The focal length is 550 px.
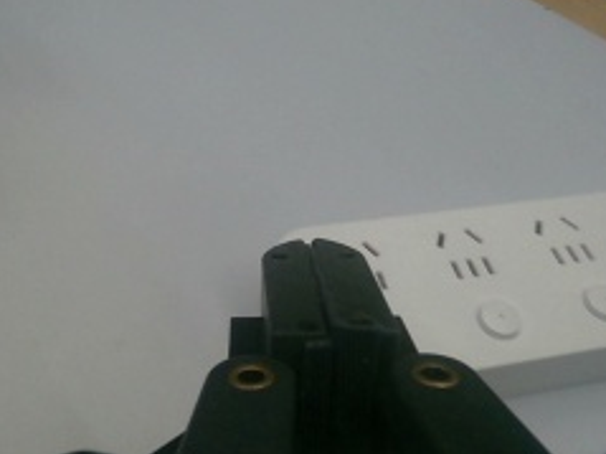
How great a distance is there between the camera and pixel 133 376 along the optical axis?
19.6 centimetres

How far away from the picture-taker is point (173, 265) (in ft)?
0.752

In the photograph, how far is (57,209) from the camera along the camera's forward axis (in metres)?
0.240

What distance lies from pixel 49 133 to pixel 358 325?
24.2 cm

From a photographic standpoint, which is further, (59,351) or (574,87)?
(574,87)

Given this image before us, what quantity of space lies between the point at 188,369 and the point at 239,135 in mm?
131

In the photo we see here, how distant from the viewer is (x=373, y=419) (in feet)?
0.257

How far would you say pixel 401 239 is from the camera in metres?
0.213

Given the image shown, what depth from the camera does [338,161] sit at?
11.11 inches

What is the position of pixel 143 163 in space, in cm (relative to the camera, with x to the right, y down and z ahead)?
(-7.8, -3.1, 26.5)

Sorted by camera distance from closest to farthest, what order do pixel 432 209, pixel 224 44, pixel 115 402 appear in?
pixel 115 402 < pixel 432 209 < pixel 224 44

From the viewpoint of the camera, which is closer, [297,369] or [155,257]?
[297,369]

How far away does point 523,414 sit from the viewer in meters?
0.210

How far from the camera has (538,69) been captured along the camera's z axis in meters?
0.355

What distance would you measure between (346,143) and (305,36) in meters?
0.098

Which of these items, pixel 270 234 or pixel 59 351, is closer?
pixel 59 351

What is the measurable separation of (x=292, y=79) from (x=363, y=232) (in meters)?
0.141

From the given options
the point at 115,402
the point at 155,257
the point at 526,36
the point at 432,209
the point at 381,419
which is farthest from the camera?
the point at 526,36

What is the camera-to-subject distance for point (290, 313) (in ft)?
0.272

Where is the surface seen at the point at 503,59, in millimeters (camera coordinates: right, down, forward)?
(122, -103, 358)

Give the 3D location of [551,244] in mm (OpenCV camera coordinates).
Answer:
(95, 7, 221)

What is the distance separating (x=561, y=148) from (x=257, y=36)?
18.5cm

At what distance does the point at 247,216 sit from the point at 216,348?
67 millimetres
